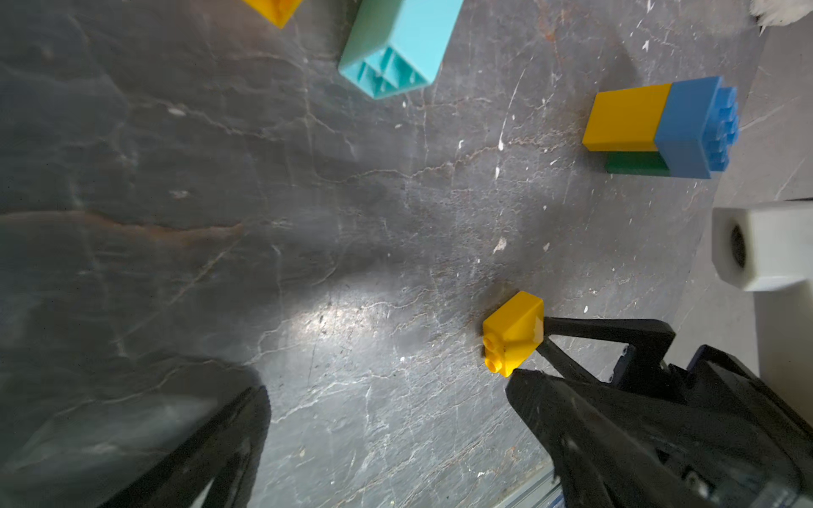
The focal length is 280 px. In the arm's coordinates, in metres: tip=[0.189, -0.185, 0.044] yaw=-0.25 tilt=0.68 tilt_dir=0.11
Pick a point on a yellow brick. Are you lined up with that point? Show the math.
Yellow brick: at (625, 115)
Spot straight below the gripper: (361, 356)
Offset right in the picture ≈ 0.170 m
Offset up in the picture ≈ 0.100 m
Picture right, in the arm's axes = (cos(yaw), sin(yaw)) = (cos(-0.25), sin(-0.25)) = (0.969, -0.247)
Picture up, in the arm's axes = (-sin(yaw), cos(yaw)) = (0.247, 0.969)
Move = offset right × picture right + offset up × picture up = 0.170 × (0.969, -0.247) + 0.100 × (0.247, 0.969) = (0.189, 0.055) m
Goal = tip + move = (0.189, -0.185) + (0.189, 0.055) = (0.378, -0.130) m
Distance to move = √(0.189² + 0.055²) = 0.197 m
Lined up (within 0.02 m)? 0.197 ≥ 0.02, so no
